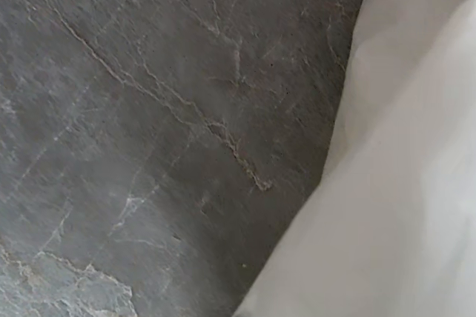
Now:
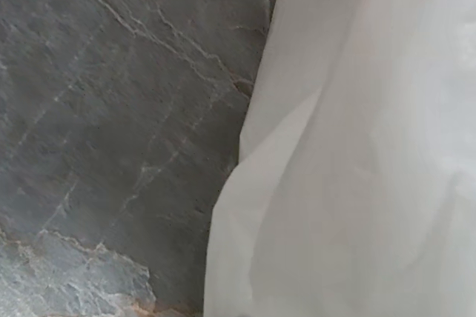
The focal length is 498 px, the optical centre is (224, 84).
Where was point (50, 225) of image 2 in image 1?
[46, 247]
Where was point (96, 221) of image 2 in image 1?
[87, 245]
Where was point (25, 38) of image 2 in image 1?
[32, 88]
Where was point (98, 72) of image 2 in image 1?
[92, 116]
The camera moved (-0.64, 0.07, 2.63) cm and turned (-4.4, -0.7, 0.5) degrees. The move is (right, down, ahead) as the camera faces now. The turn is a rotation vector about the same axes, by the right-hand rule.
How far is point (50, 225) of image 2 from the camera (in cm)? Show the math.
Match in image 1: (46, 247)
Lens distortion: small, but non-square pixels can throw off triangulation
Depth by eye ≈ 13.7 cm
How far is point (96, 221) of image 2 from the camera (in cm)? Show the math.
Match in image 1: (87, 245)
Lens distortion: small, but non-square pixels can throw off triangulation
Depth by eye ≈ 14.2 cm
